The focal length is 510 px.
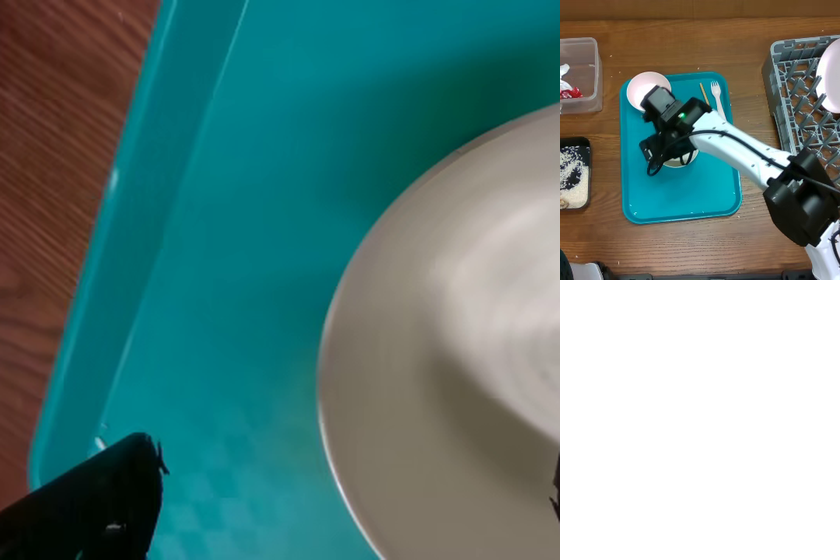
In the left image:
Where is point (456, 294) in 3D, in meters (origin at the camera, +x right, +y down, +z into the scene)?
(0.050, 0.004, 0.138)

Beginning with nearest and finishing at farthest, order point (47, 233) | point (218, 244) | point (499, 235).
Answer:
point (499, 235) → point (218, 244) → point (47, 233)

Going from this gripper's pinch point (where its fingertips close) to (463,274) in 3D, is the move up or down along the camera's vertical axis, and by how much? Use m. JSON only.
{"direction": "up", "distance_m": 0.036}

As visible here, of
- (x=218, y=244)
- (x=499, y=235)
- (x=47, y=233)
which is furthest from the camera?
(x=47, y=233)

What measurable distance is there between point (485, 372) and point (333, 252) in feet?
0.190

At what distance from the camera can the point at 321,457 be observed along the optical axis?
0.173 metres

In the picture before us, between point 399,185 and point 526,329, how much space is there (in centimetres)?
5.5

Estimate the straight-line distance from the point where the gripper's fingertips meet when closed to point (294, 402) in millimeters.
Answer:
80

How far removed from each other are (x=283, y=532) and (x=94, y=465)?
126 mm

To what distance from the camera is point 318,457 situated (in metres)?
0.174

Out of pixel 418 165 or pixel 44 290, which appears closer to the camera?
pixel 418 165

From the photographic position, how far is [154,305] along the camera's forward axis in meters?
0.189

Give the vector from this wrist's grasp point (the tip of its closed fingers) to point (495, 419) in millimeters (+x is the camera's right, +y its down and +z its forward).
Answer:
(49, 7, 48)

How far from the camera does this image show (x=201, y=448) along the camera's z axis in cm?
19.4

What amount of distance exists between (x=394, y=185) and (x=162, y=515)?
16.0 cm

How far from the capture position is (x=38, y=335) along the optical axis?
0.222 metres

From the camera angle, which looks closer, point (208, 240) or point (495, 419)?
point (495, 419)

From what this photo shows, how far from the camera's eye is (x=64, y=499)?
0.072 meters

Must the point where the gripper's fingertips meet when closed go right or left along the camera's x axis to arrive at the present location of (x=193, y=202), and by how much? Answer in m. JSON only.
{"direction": "left", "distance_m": 0.042}

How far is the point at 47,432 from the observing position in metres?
0.201

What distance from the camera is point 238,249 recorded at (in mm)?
170

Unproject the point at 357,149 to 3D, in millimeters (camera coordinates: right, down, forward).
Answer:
(23, -38, 146)

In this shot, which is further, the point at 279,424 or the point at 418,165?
the point at 279,424

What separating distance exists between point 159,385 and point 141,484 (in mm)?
106

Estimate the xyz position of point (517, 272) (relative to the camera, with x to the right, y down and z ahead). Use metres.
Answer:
(0.065, -0.002, 0.131)

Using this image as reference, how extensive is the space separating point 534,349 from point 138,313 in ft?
0.446

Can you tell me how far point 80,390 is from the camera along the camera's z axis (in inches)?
7.81
